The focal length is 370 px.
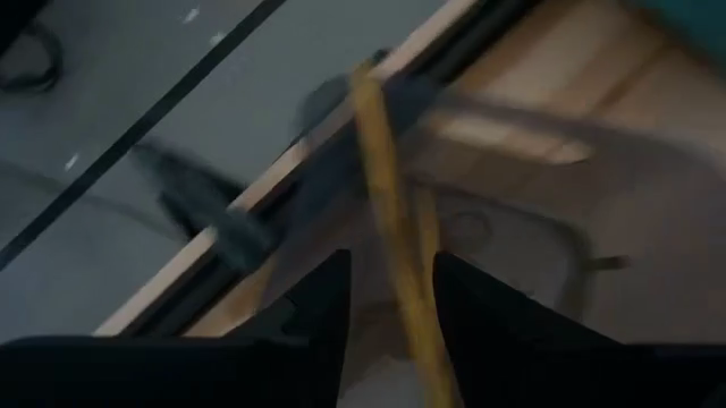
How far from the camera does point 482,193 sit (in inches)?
7.29

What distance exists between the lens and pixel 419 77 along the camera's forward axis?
185 mm

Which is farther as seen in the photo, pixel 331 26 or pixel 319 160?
pixel 331 26

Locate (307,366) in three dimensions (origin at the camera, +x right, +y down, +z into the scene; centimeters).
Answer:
(-0.9, 2.4, 5.5)

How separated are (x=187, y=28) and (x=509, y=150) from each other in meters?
1.47

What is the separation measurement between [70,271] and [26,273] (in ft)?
0.61

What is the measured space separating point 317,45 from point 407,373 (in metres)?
1.19

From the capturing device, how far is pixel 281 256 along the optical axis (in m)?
0.20

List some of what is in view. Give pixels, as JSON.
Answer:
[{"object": "gold utensil", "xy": [391, 228]}]

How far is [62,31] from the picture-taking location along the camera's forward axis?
4.726ft

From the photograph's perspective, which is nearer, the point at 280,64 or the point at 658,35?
the point at 658,35

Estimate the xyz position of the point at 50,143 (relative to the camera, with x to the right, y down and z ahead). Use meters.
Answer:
(-1.165, -0.239, 1.344)

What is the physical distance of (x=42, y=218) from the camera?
4.223 feet

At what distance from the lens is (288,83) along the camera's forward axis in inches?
46.41

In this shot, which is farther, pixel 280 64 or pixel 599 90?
pixel 280 64

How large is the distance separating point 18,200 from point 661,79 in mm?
1814

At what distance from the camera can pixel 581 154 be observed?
0.586 feet

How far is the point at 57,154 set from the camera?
4.353ft
